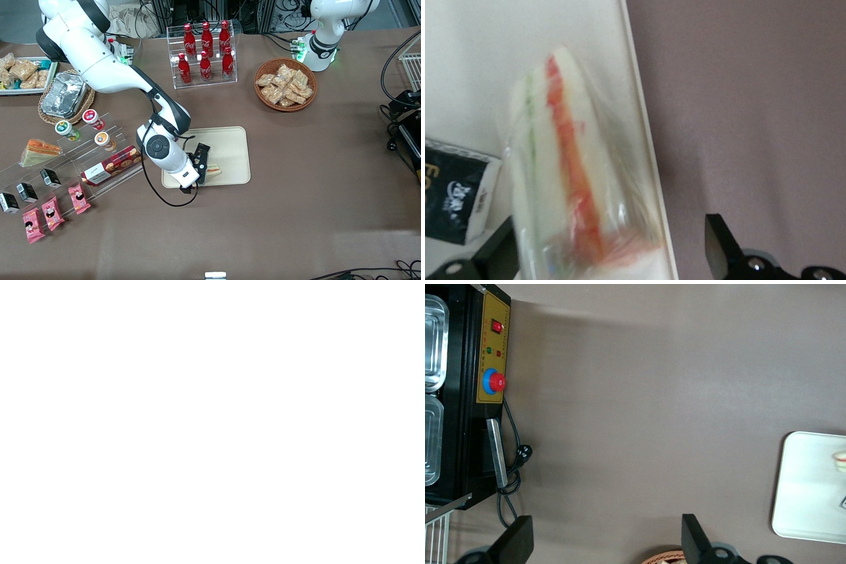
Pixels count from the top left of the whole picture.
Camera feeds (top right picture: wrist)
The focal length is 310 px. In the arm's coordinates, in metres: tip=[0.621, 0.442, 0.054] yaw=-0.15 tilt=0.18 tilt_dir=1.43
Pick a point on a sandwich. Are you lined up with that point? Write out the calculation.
Sandwich: at (574, 183)
Where the gripper would land: (618, 217)
Error right in the image ≈ -0.022 m
Error up in the image ≈ 0.018 m
Image right, in the arm's axes = (cos(yaw), sin(yaw)) = (cos(-0.15), sin(-0.15)) = (0.989, -0.149)
Image up, in the arm's axes = (-sin(yaw), cos(yaw)) = (0.149, 0.989)
Move = error right × image right + error up × image up = -0.022 × (0.989, -0.149) + 0.018 × (0.149, 0.989) = (-0.019, 0.021) m
Target = tip + move = (0.621, 0.442) + (-0.019, 0.021) = (0.602, 0.463) m
Distance to move = √((-0.019)² + 0.021²) = 0.028 m
Lined up (within 0.02 m)? 0.028 ≥ 0.02, so no
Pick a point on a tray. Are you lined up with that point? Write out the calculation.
Tray: at (459, 16)
Where the gripper would land: (618, 217)
Error right in the image ≈ -0.118 m
Error up in the image ≈ 0.128 m
Image right, in the arm's axes = (cos(yaw), sin(yaw)) = (cos(-0.15), sin(-0.15)) = (0.989, -0.149)
Image up, in the arm's axes = (-sin(yaw), cos(yaw)) = (0.149, 0.989)
Move = error right × image right + error up × image up = -0.118 × (0.989, -0.149) + 0.128 × (0.149, 0.989) = (-0.098, 0.144) m
Target = tip + move = (0.621, 0.442) + (-0.098, 0.144) = (0.523, 0.586) m
Distance to move = √((-0.098)² + 0.144²) = 0.174 m
Lined up (within 0.02 m)? 0.174 ≥ 0.02, so no
